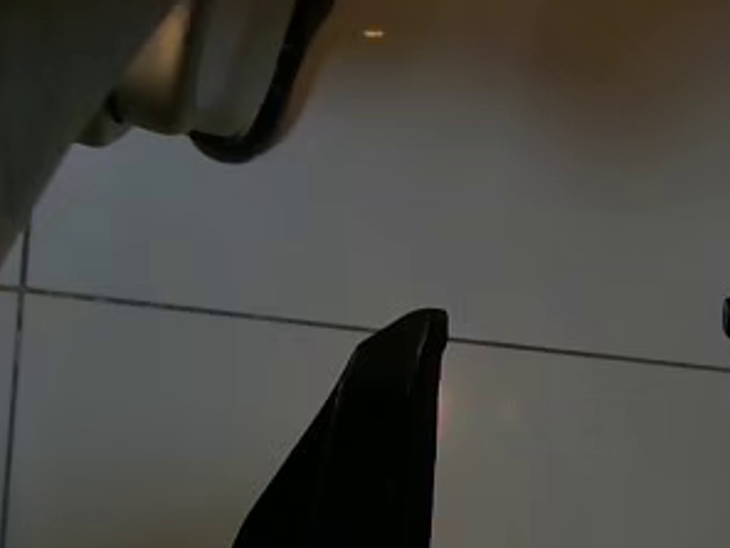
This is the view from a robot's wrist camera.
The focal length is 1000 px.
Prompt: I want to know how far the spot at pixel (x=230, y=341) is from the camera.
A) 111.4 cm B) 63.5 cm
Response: B)

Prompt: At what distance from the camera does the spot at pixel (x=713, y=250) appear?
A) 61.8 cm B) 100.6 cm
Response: A)

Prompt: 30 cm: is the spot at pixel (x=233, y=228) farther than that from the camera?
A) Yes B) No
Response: A)

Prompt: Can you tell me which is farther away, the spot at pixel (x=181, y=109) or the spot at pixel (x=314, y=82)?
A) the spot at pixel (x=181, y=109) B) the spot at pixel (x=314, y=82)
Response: B)

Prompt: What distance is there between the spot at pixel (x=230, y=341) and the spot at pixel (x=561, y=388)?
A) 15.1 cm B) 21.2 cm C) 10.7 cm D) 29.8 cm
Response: B)

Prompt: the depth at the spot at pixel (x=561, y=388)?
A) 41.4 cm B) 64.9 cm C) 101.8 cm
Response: B)

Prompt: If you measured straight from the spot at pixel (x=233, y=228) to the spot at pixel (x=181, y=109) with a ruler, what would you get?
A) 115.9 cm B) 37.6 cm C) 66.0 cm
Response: B)

